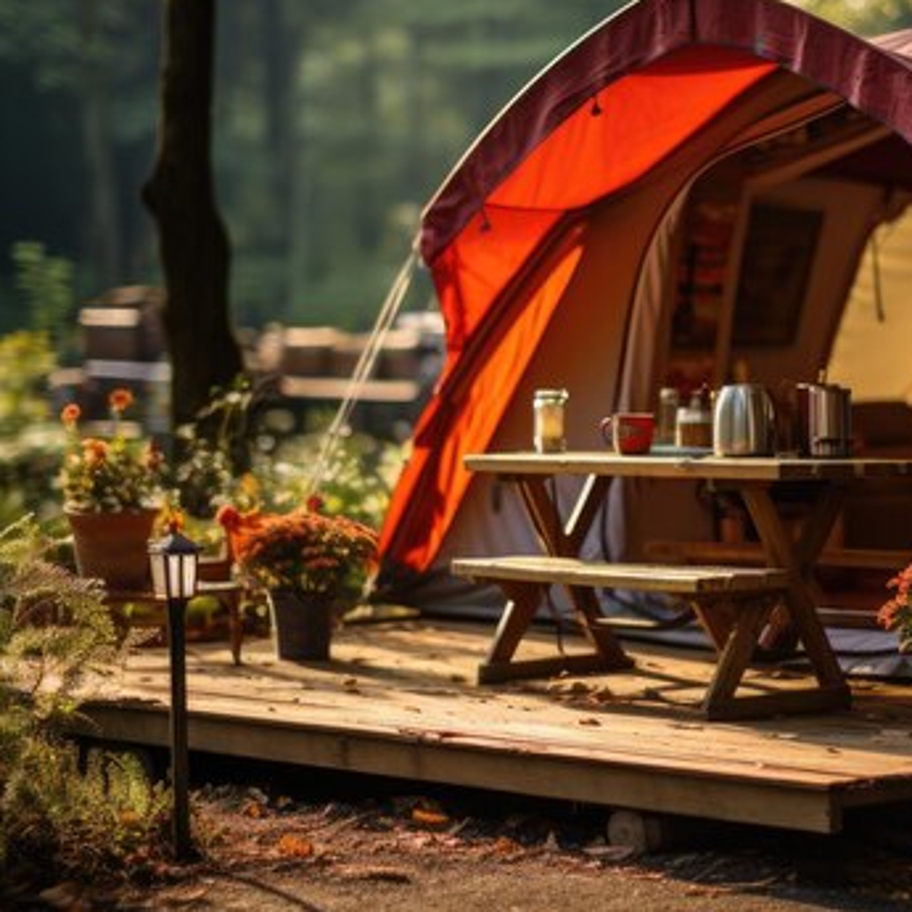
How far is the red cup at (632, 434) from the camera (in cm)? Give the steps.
Edge pixels: (600, 428), (657, 428)
True size ~ 19.0 cm
Apparent size = 657 - 600 = 57 px
Focal length ~ 2330 px
Depth = focal length * true size / apparent size = 2330 * 19.0 / 57 = 776.7 cm
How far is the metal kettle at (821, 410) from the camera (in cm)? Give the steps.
Edge pixels: (823, 372), (833, 458)
True size ~ 27.2 cm
Apparent size = sqrt((833 - 823)**2 + (458 - 372)**2) = 87 px
Depth = focal length * true size / apparent size = 2330 * 27.2 / 87 = 728.5 cm
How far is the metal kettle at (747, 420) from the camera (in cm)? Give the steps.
Edge pixels: (743, 382), (743, 458)
True size ~ 23.6 cm
Apparent size = 458 - 382 = 76 px
Depth = focal length * true size / apparent size = 2330 * 23.6 / 76 = 723.5 cm
